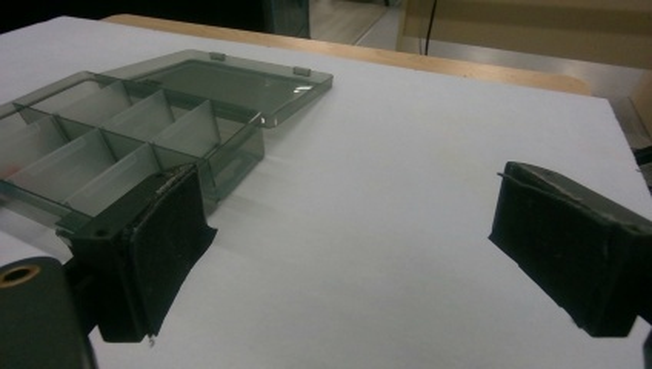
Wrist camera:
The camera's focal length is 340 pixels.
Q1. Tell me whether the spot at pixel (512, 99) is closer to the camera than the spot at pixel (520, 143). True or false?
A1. False.

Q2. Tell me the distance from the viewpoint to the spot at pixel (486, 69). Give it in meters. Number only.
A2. 0.449

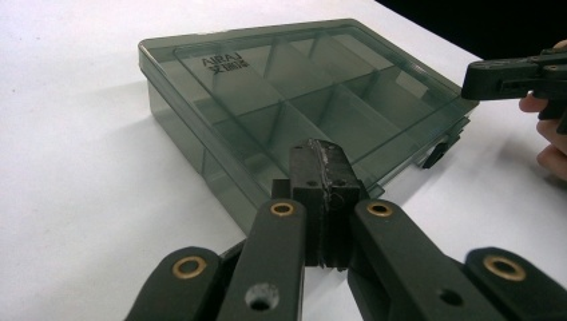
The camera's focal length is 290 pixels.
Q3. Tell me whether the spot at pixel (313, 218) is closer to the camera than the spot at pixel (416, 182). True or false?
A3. True.

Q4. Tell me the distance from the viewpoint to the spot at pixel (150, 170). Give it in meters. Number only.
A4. 0.155

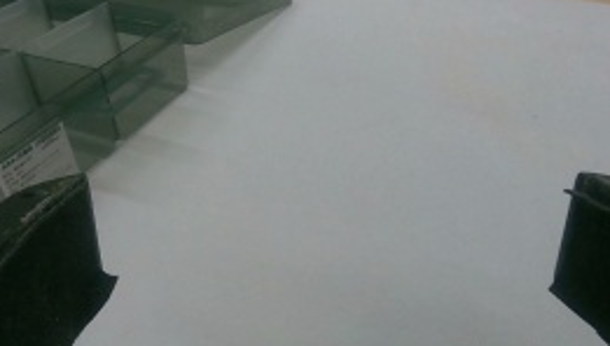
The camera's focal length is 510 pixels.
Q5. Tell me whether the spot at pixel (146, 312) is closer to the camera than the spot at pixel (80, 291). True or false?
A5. False.

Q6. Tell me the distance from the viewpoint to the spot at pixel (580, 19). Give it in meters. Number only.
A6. 0.358

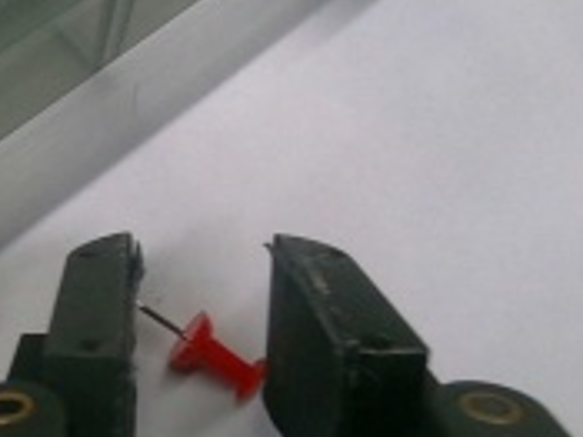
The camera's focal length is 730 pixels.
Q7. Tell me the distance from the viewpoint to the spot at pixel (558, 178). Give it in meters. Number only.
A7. 0.148

